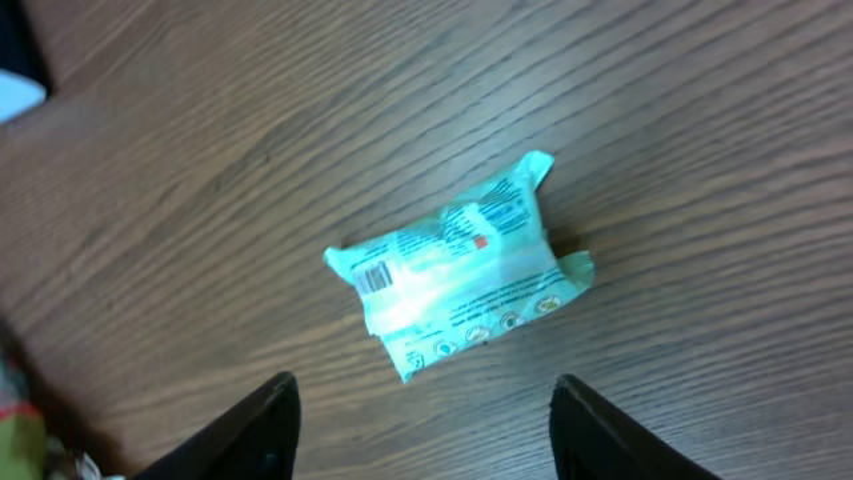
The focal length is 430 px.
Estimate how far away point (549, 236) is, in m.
0.223
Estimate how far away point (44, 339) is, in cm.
32.1
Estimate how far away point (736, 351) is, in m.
0.209
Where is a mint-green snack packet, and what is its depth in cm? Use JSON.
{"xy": [457, 278], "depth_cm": 20.3}
